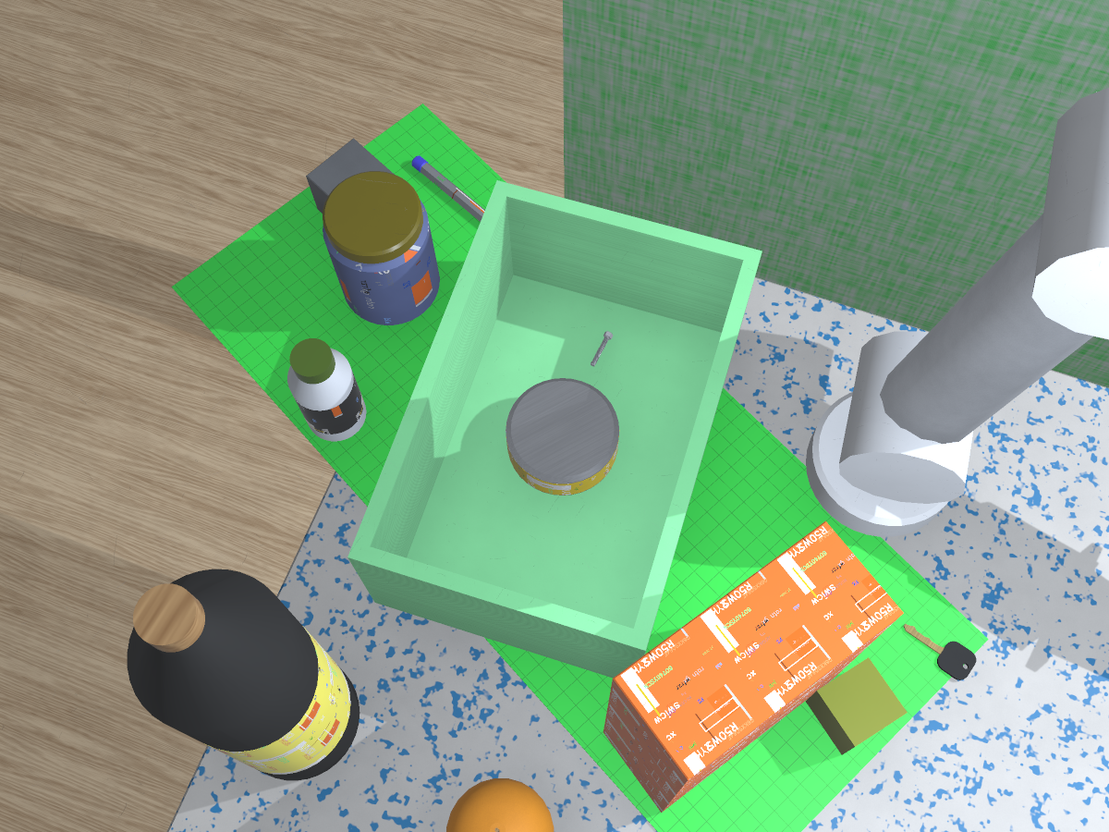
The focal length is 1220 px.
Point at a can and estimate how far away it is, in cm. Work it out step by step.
Position in the image: (562, 436)
Edge pixels: (562, 378), (562, 495)
Apparent size = 495 - 378 = 117 px
Actual size: about 8.8 cm
Distance from the camera = focal length * actual size / apparent size = 1220 * 8.8 / 117 = 91.8 cm
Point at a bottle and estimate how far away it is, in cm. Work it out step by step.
Position in the image: (240, 675)
Edge pixels: (208, 745), (280, 601)
Apparent size = sqrt((280 - 208)^2 + (745 - 601)^2) = 161 px
Actual size: about 8.8 cm
Distance from the camera = focal length * actual size / apparent size = 1220 * 8.8 / 161 = 66.7 cm
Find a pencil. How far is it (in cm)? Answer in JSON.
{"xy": [448, 187], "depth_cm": 102.6}
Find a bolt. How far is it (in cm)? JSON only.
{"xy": [606, 337], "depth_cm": 97.3}
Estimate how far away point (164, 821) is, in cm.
169.9
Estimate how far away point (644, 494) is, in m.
0.93
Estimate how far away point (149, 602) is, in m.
0.59
